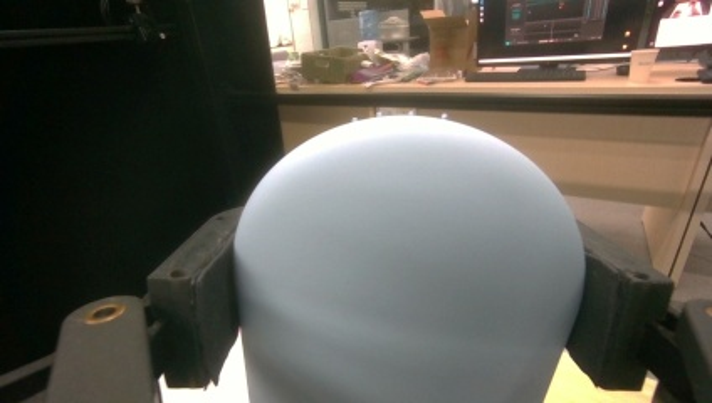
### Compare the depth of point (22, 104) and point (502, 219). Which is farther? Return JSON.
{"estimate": "point (22, 104)"}

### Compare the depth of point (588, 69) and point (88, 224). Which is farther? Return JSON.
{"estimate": "point (588, 69)"}

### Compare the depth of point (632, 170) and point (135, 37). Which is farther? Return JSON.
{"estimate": "point (632, 170)"}

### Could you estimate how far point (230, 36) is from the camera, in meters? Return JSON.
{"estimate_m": 1.245}

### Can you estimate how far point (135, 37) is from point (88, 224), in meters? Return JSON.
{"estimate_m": 0.602}

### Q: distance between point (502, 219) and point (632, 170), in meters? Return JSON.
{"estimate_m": 1.682}

